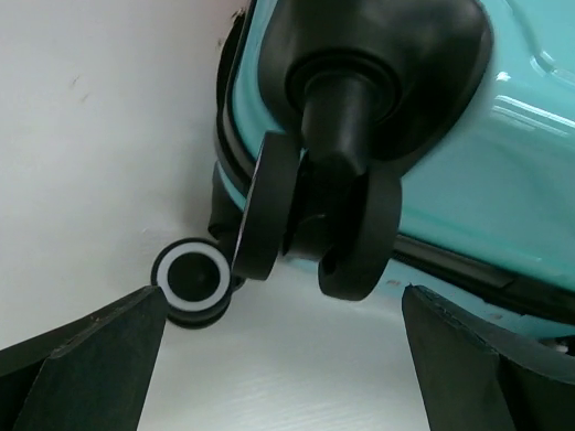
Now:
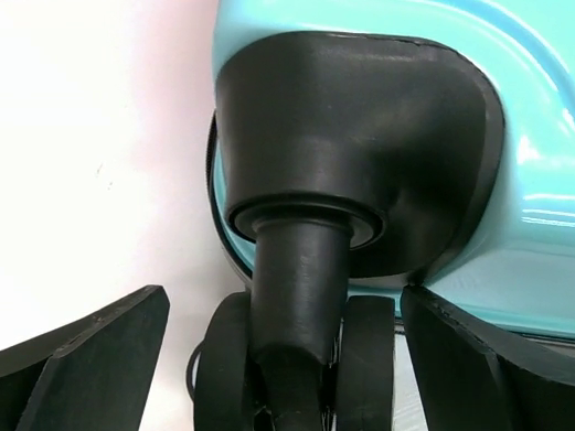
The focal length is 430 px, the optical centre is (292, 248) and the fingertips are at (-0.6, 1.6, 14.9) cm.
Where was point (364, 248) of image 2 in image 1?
[378, 126]
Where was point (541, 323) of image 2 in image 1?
[468, 242]
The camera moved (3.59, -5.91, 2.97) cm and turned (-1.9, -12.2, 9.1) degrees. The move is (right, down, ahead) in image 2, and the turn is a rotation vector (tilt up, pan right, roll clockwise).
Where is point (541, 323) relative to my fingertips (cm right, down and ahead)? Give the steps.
Match in image 1: (468, 242)
Lens distortion: small
With the camera's turn undone = (468, 242) rotated by (1.9, 12.2, -9.1) degrees = (582, 187)
Parallax in y = 187 - 323 = -136 px
Pixels from centre = 187 - 248 = -61 px
Depth = (focal length * move down - pixels from centre * move ahead) / parallax = (430 * (-5.91) - (-61) * 2.97) / (-136) = (-2541.3 - (-181.17)) / (-136) = -2360.13 / (-136) = 17.4 cm
Right of the camera ≈ 10.3 cm
Down from the camera ≈ 3.1 cm
From the fingertips = (right, down, depth) - fingertips = (10.3, 3.1, 17.4) - (-0.6, 1.6, 14.9) = (10.9, 1.5, 2.5) cm
Between the fingers? no
